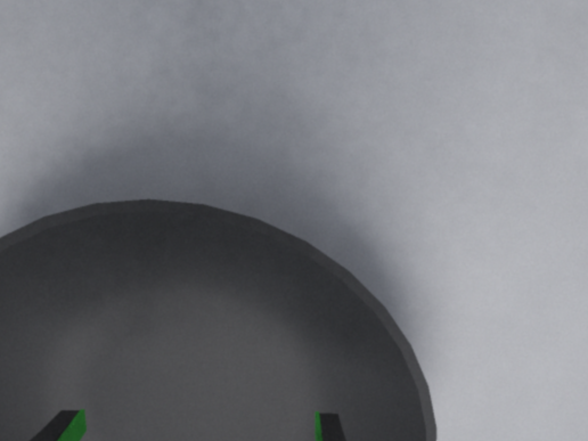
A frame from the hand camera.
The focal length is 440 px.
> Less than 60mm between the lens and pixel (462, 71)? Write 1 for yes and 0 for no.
0
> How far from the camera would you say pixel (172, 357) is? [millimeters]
I'd say 145mm.
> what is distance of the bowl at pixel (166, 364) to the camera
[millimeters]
Approximately 146mm.
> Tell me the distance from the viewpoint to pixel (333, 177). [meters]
Depth: 0.136m.
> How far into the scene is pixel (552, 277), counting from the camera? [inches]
Somewhere near 5.7in.
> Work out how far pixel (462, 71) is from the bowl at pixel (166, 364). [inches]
5.2in
